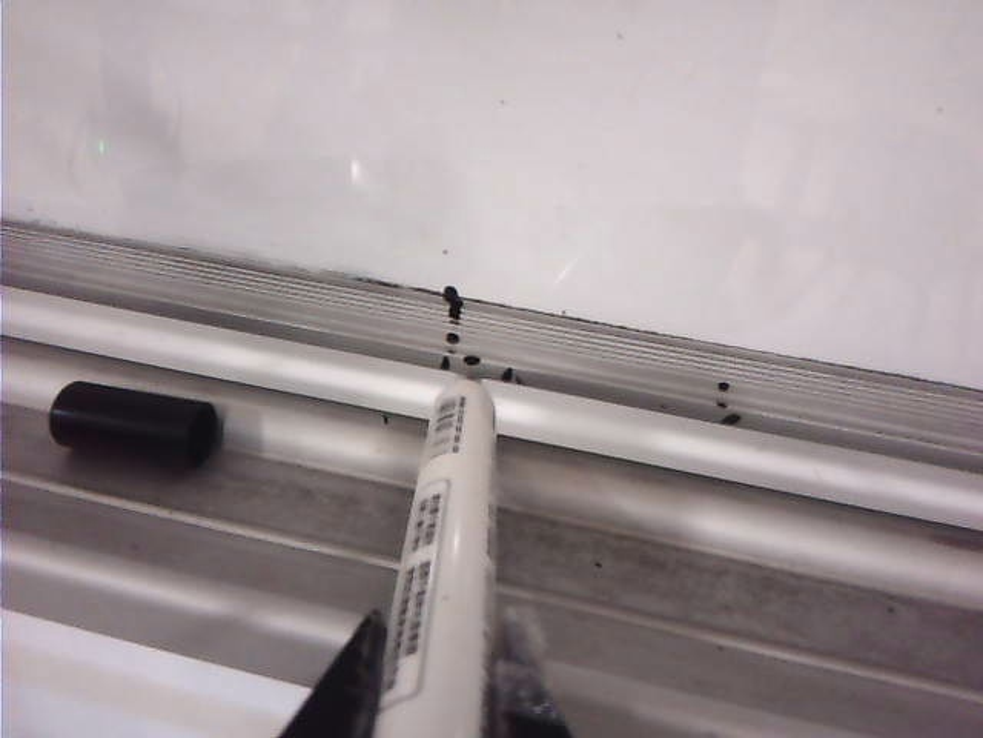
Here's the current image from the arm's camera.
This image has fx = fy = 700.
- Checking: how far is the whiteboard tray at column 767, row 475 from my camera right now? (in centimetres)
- Looks like 16.1 cm.
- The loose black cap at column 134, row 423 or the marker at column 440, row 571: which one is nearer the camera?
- The marker is nearer.
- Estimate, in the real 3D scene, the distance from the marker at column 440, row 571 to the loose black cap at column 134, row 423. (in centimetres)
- It comes to 9.0 cm.
